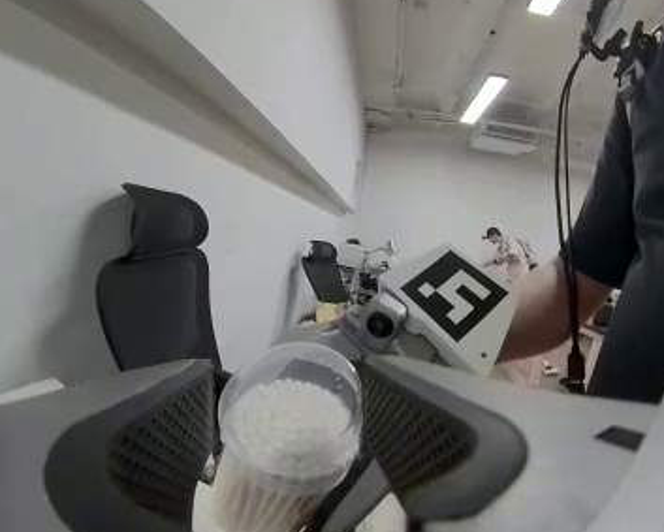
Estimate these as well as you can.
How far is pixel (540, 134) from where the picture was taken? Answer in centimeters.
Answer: 388.0 cm
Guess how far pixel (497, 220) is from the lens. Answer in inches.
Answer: 179.1 in
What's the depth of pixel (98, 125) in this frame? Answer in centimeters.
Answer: 44.2 cm
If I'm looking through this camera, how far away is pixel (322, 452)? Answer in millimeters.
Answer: 105 mm
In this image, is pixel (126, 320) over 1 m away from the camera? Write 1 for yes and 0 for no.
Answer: 0
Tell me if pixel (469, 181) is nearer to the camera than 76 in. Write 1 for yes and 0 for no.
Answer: 0
